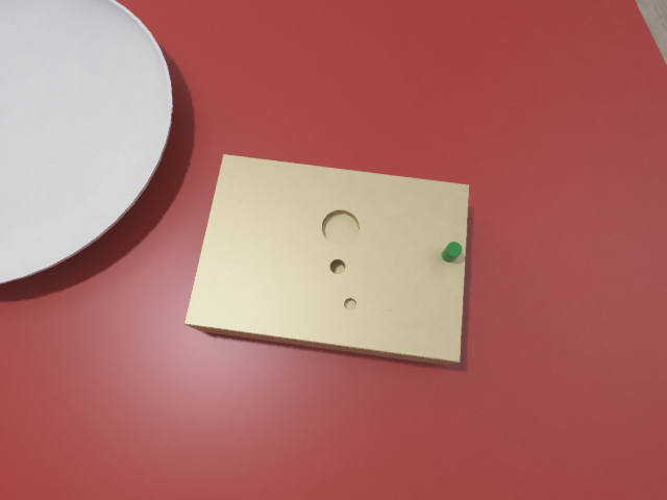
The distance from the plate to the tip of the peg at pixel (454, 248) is 1.3 cm.
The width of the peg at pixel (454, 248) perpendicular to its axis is 0.9 cm.
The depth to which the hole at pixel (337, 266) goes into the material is 1.0 cm.
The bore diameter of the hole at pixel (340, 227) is 2.4 cm.
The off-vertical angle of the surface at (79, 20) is 61°.
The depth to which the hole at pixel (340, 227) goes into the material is 0.6 cm.
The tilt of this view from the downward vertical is 17°.
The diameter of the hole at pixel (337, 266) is 0.9 cm.
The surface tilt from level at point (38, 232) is 19°.
